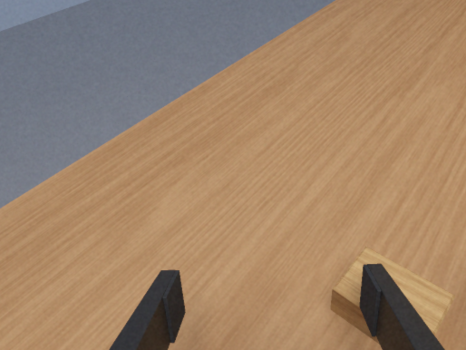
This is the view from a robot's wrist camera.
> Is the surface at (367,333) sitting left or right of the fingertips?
Right
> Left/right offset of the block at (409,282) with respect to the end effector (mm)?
Right by 61 millimetres
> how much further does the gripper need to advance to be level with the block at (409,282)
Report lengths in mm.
13 millimetres
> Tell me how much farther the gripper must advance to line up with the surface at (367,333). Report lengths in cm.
1.0 centimetres
